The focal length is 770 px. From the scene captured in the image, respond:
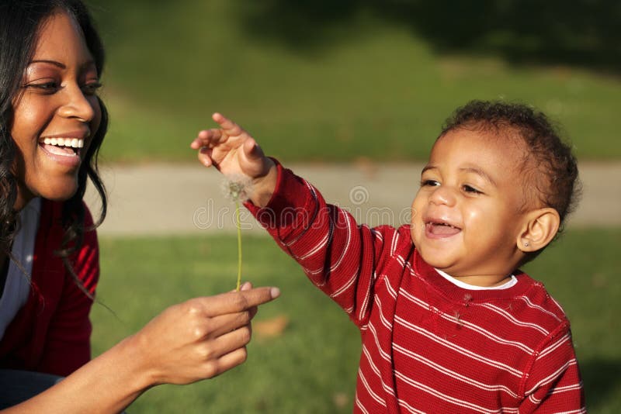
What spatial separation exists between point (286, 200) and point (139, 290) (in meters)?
2.93

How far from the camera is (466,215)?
2.24 metres

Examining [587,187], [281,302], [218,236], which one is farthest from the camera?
[587,187]

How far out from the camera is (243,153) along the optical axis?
2166mm

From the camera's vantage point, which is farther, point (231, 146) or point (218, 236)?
point (218, 236)

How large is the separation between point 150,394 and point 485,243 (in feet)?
6.96

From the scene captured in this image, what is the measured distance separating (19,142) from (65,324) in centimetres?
87

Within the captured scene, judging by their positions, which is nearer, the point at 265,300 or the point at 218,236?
the point at 265,300

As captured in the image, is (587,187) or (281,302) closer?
(281,302)

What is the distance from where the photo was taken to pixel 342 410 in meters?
3.64

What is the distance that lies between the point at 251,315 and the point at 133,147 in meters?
6.98

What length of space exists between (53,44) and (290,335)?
7.96ft

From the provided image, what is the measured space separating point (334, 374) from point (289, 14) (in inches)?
584

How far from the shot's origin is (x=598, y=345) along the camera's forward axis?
421 cm

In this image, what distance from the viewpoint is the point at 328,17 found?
57.2 ft

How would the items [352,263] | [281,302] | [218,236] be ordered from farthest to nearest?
[218,236]
[281,302]
[352,263]

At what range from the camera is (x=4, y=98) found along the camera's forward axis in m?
2.27

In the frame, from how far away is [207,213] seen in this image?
21.8 feet

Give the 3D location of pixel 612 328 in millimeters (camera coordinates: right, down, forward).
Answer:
(1722, 694, 4422)

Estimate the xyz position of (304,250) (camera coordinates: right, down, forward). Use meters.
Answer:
(-0.02, 0.13, 2.26)

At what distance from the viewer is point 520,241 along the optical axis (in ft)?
7.64

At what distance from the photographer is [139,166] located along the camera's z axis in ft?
26.7

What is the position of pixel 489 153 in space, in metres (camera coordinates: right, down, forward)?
(0.52, -0.16, 2.26)
